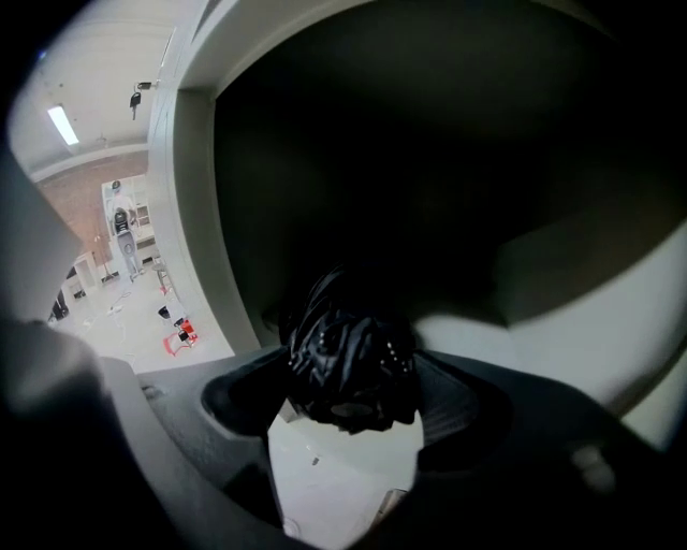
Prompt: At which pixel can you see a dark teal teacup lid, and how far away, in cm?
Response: The camera can't see the dark teal teacup lid from here.

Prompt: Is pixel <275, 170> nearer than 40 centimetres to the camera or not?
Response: yep

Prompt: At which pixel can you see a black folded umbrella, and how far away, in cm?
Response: <349, 366>, 7.3 centimetres

